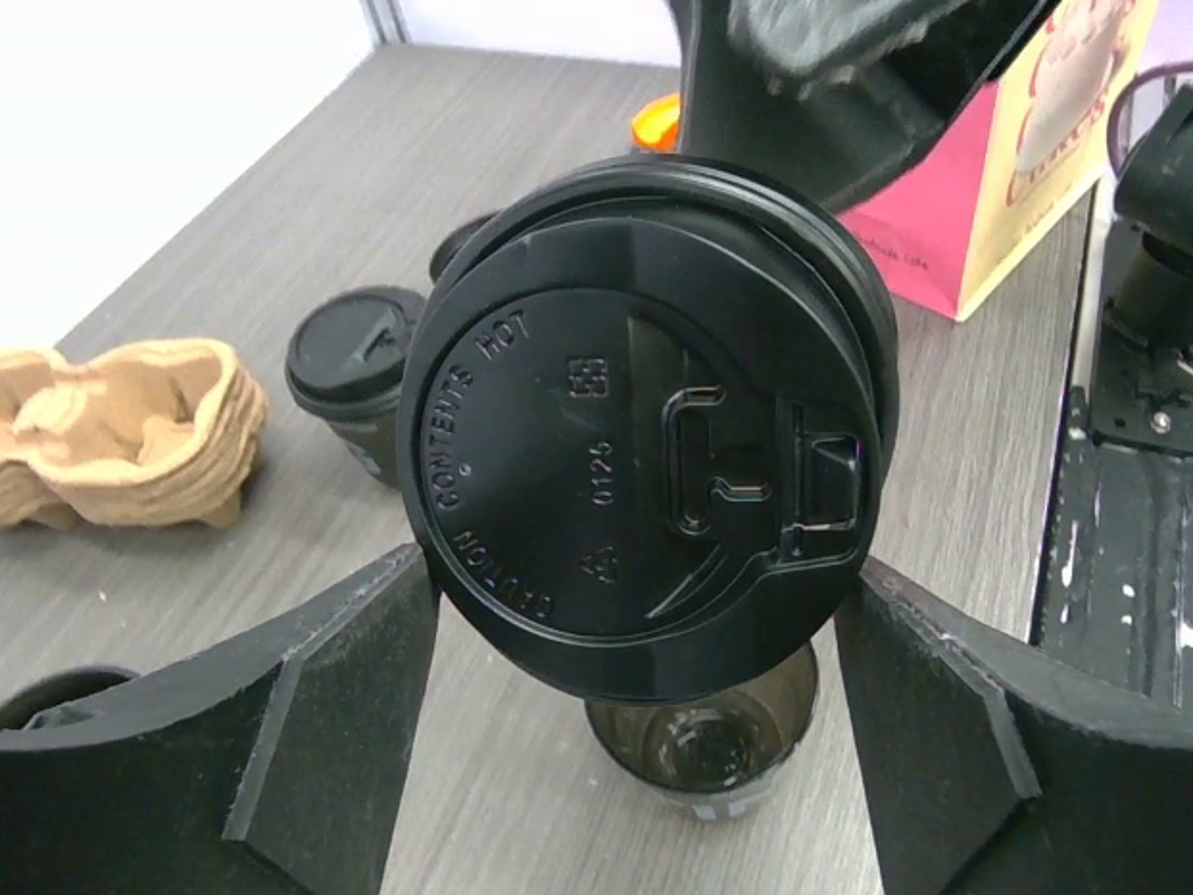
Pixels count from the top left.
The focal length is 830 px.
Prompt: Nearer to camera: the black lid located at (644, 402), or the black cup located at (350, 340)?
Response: The black lid.

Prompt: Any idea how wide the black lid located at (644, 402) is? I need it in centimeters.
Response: 7.4 centimeters.

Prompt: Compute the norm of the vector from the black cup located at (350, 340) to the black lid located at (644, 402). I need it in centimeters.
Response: 35.8 centimeters.

